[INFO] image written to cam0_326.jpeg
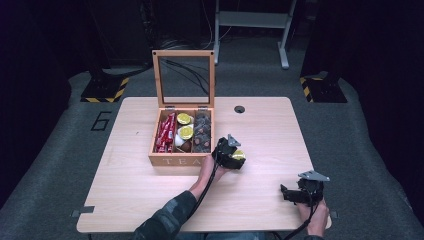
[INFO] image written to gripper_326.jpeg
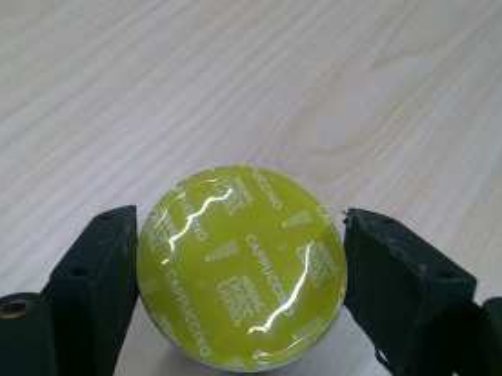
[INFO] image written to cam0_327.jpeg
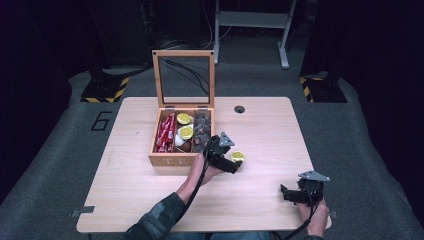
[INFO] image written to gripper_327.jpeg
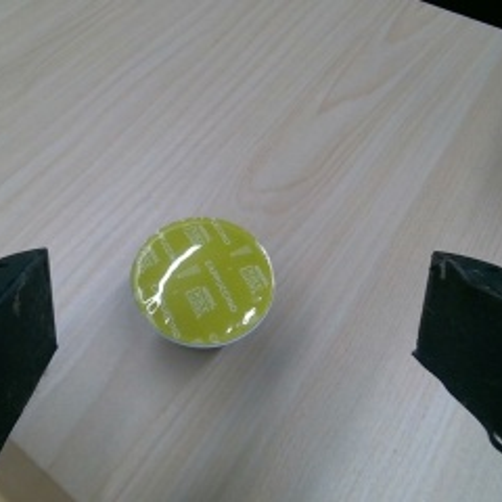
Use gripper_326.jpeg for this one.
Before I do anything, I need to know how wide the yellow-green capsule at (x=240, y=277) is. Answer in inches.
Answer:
1.8 inches.
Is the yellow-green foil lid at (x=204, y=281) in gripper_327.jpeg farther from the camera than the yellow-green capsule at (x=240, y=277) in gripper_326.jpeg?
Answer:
Yes.
